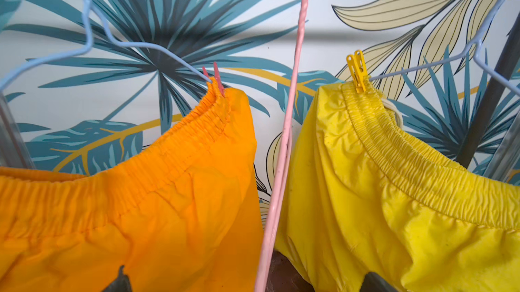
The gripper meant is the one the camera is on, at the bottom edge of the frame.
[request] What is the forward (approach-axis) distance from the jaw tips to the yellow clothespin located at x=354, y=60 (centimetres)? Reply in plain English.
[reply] The along-axis distance from the fingertips to the yellow clothespin located at x=354, y=60 works out to 28.6 centimetres.
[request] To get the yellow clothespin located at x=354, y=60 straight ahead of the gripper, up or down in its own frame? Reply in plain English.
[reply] To aim directly at the yellow clothespin located at x=354, y=60, the end effector must shift, in its own frame, up.
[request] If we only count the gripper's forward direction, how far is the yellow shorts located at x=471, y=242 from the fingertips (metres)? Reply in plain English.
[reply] In the pointing direction, the distance still to close between the jaws and the yellow shorts located at x=471, y=242 is 0.104 metres.
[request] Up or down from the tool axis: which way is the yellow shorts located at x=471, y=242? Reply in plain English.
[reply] In the gripper's frame, the vertical direction toward the yellow shorts located at x=471, y=242 is down.
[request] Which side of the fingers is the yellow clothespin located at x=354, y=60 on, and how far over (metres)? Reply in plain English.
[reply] In the left-right direction, the yellow clothespin located at x=354, y=60 is displaced from the claw by 0.153 metres right.
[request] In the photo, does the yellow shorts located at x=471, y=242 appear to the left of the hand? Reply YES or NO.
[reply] NO
